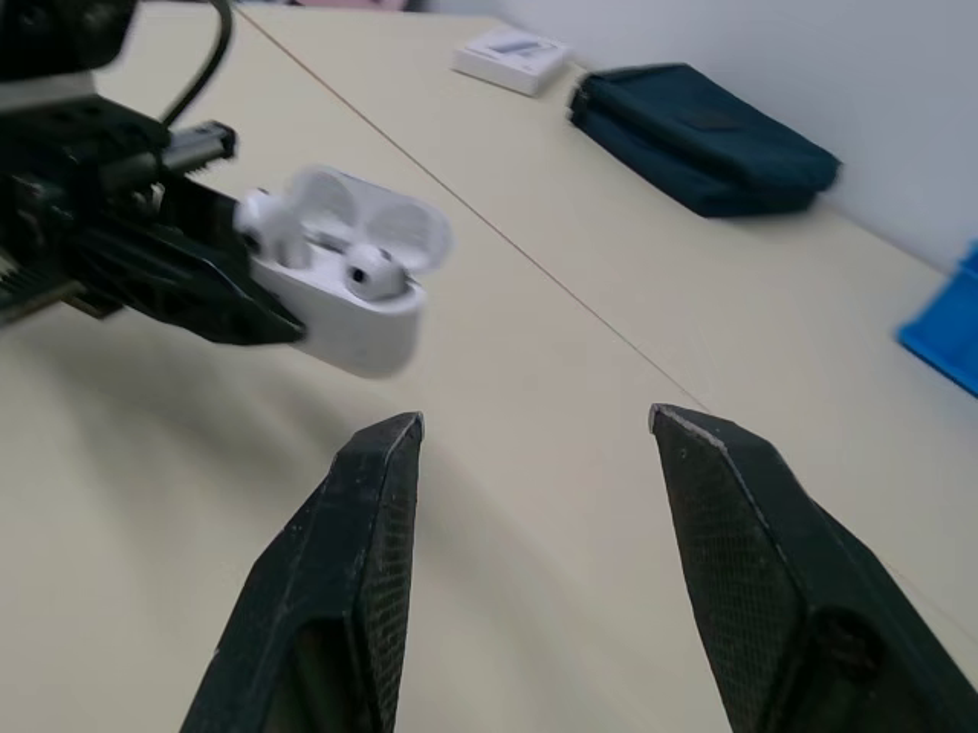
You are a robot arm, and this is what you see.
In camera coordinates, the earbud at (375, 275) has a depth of 149 millimeters.
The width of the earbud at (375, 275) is 15 millimeters.
